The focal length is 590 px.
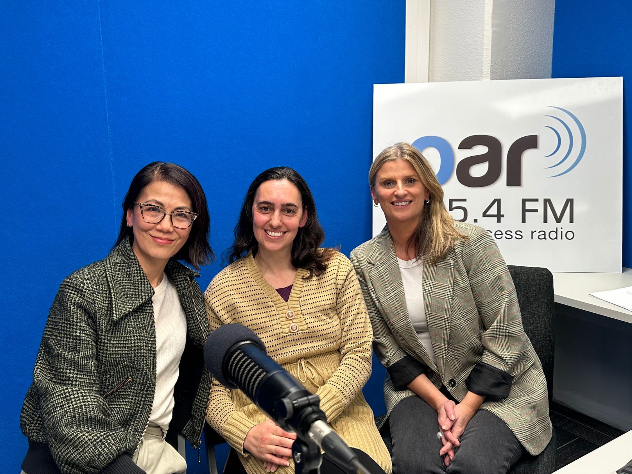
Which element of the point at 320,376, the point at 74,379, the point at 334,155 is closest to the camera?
the point at 74,379

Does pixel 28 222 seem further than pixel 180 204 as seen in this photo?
Yes

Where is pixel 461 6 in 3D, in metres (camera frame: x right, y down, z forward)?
(0.77, -1.22, 3.11)

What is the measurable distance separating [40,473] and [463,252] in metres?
1.46

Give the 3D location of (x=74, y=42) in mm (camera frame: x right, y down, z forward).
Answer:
(-919, -742, 2236)

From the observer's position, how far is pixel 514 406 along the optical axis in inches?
77.5

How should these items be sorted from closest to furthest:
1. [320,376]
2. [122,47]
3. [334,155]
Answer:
[320,376] → [122,47] → [334,155]

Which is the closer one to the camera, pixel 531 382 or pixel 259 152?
pixel 531 382

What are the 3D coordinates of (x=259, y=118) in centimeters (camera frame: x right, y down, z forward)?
(-26, -55, 271)

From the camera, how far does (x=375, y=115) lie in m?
3.02

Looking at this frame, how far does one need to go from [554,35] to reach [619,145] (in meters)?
0.77

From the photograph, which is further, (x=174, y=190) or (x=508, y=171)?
(x=508, y=171)

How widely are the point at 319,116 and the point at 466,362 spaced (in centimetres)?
142

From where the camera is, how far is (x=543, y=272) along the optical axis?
2176 mm

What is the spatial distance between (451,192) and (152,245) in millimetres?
1834

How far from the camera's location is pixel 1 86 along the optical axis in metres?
2.12

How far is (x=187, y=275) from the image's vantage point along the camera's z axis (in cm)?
182

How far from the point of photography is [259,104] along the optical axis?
2707mm

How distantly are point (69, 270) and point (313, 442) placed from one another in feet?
5.95

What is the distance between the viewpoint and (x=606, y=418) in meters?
3.25

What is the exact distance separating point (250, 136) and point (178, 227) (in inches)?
43.2

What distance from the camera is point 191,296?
1.79 m

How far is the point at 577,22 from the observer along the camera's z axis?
3162 mm
